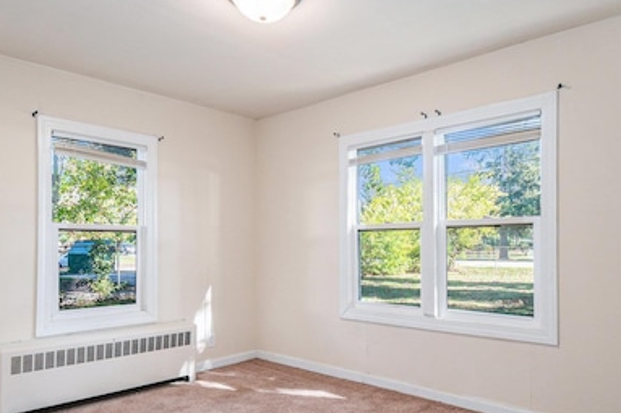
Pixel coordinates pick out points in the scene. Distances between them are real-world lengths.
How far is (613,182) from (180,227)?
345 cm

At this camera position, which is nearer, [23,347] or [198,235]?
[23,347]

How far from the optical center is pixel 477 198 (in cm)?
370

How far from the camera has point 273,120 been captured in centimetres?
525

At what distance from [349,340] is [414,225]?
3.88 feet

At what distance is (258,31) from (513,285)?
94.8 inches

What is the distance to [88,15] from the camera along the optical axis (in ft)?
10.2

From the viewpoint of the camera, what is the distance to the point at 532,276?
338 cm

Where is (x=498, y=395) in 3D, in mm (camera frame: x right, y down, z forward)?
(1306, 1319, 3392)

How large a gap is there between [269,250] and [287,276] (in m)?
0.36

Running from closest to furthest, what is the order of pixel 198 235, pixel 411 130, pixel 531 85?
pixel 531 85 → pixel 411 130 → pixel 198 235

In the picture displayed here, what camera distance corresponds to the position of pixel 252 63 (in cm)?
384

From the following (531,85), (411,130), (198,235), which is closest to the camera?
(531,85)

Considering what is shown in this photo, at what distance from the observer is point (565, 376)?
311 cm

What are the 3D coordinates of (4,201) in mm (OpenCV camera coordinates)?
(-2163, -26, 3613)

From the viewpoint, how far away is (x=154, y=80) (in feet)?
13.7

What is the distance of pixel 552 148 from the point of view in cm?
329

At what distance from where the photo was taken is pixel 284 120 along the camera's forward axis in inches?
202

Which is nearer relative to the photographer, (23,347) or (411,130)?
(23,347)

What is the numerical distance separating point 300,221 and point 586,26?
9.07 feet

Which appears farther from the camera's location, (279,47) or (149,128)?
(149,128)

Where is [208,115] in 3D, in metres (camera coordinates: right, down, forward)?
(-0.98, -0.86, 4.98)

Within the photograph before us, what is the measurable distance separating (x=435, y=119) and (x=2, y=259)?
332 cm
